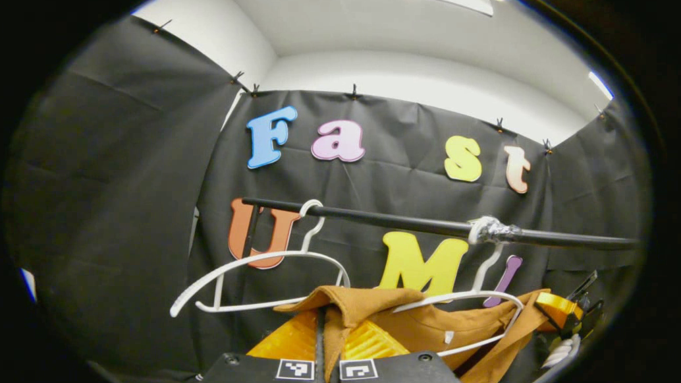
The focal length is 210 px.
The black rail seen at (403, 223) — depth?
229 mm.

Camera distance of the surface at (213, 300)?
686 mm.

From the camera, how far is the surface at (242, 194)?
827 mm.

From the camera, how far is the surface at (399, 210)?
753 mm.

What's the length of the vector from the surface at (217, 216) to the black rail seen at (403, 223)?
816 mm.

